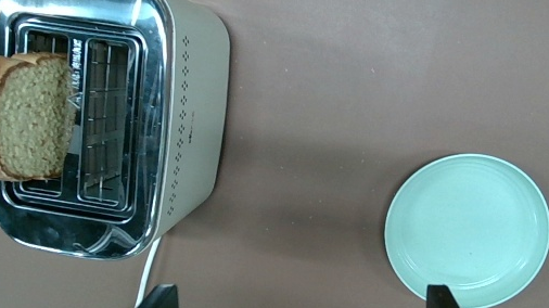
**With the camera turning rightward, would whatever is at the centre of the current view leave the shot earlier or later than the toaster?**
later

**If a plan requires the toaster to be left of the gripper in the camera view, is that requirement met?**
yes

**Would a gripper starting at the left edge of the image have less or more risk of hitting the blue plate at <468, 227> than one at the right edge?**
less

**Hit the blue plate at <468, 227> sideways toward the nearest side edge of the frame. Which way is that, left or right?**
right

